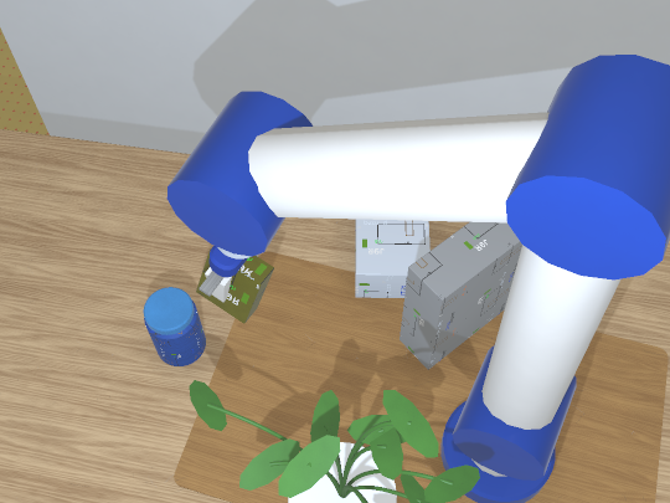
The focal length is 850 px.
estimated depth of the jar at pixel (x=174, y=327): 1.048 m
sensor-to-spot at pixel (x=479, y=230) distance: 1.015 m
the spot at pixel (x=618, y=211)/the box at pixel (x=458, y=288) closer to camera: The spot at pixel (x=618, y=211)
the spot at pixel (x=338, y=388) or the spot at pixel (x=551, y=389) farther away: The spot at pixel (x=338, y=388)
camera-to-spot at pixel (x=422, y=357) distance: 1.121 m
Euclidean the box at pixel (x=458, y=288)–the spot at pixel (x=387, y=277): 0.179 m
